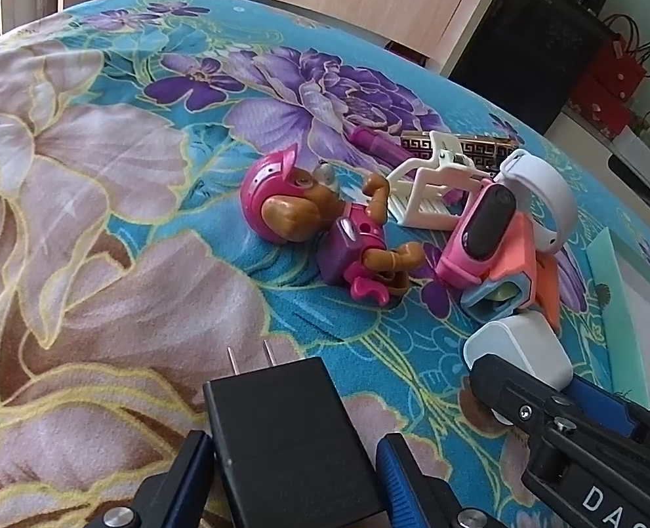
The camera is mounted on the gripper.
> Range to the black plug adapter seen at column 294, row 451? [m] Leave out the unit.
0.095
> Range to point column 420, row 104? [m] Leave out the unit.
0.344
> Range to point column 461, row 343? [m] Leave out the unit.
0.174
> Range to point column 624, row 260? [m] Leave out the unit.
0.291
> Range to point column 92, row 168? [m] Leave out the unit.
0.167
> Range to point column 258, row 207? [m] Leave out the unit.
0.157
